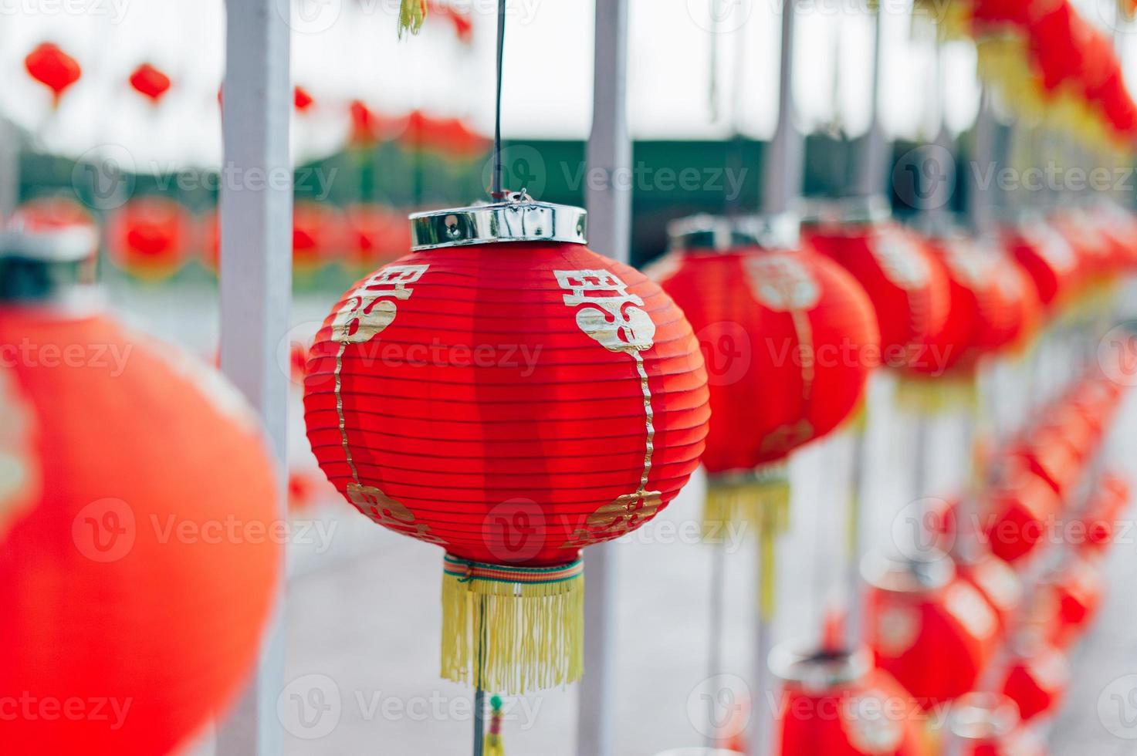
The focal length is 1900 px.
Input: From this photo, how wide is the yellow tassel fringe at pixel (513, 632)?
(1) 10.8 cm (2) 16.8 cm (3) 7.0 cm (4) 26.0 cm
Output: 1
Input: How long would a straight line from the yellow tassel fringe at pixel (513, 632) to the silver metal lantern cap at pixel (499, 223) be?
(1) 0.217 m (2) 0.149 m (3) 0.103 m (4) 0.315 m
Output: 4
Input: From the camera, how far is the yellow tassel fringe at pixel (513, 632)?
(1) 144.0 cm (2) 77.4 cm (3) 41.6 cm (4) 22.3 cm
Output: 1
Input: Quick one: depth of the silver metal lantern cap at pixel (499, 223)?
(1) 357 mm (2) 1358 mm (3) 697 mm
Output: 2
